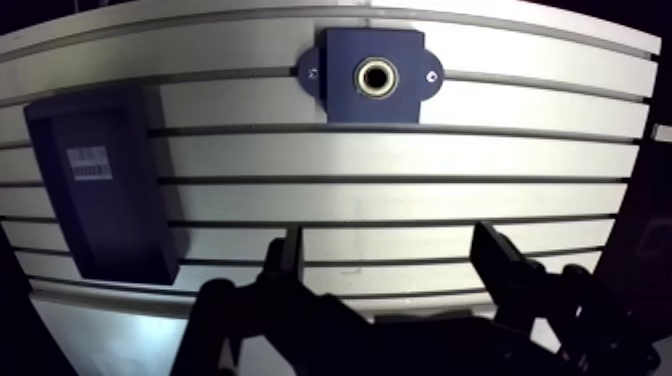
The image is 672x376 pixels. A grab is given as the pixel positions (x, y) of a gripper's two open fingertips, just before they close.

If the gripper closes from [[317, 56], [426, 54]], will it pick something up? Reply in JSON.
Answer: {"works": true}

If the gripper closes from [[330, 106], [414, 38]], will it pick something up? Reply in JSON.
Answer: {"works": false, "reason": "too_narrow"}

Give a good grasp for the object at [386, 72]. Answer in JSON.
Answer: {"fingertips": [[315, 71], [426, 74]]}

